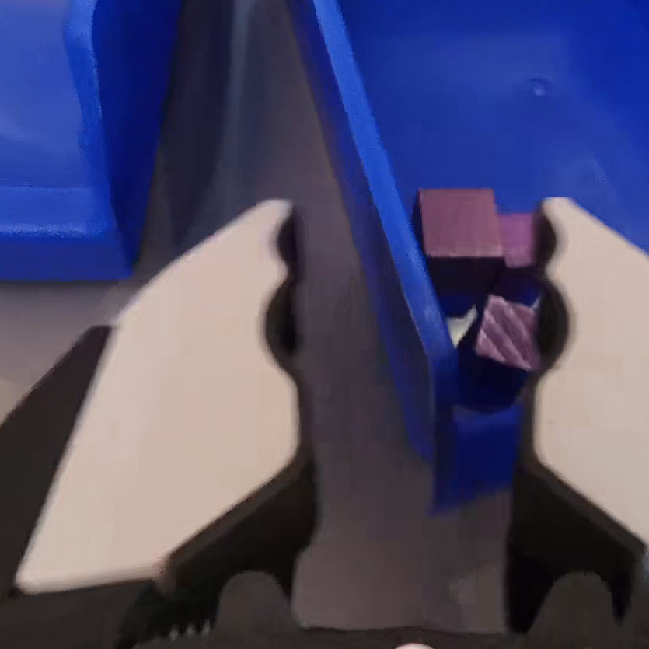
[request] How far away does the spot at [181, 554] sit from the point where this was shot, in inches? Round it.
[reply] 3in
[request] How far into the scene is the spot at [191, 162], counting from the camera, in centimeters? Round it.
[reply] 23cm
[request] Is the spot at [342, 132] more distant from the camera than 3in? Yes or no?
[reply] Yes
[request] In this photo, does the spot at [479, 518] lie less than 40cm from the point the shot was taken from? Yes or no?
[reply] Yes
